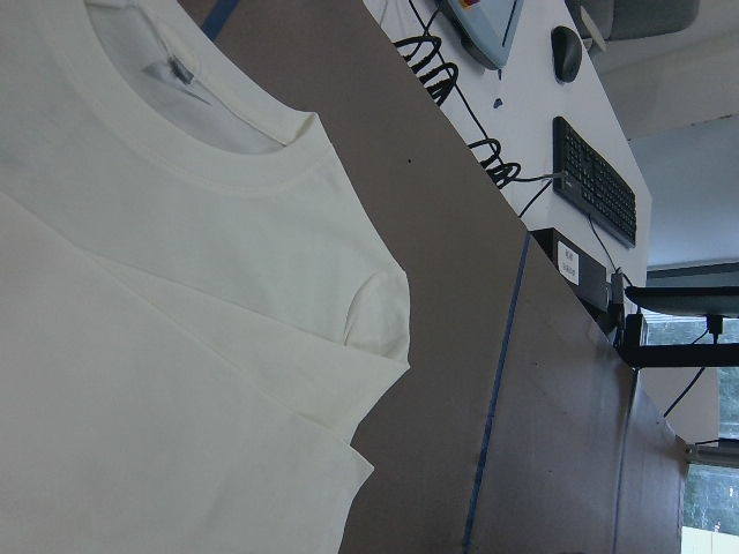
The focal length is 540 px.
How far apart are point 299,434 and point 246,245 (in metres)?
0.123

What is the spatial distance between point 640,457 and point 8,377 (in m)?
0.923

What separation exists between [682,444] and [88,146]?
1.223m

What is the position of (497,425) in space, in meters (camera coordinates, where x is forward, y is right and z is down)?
(0.534, 0.126, 0.144)

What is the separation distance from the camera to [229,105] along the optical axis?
1.059 ft

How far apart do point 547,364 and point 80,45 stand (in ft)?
1.837

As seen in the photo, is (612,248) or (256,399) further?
(612,248)

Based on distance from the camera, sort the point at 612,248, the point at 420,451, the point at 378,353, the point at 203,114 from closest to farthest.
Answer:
the point at 203,114 → the point at 378,353 → the point at 420,451 → the point at 612,248

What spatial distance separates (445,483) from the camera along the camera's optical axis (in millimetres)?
459

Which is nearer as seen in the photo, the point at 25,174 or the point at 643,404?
the point at 25,174

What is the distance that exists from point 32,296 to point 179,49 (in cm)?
15.7

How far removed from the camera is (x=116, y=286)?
26.2cm

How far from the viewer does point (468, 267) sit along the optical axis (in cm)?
51.9

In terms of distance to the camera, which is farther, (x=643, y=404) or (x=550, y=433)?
(x=643, y=404)

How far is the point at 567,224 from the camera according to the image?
99.2 centimetres

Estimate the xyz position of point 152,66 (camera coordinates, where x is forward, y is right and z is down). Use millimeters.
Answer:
(288, -116, -115)

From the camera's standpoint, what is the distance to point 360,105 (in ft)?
1.368

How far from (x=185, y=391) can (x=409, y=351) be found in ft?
0.664

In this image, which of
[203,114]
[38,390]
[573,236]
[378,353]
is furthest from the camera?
[573,236]

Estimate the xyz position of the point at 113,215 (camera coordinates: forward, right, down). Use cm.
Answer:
(26.5, -12.6, -3.2)

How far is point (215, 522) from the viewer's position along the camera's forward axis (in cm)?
28.5

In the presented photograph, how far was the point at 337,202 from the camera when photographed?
1.270 ft

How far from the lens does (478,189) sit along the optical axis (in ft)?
1.792
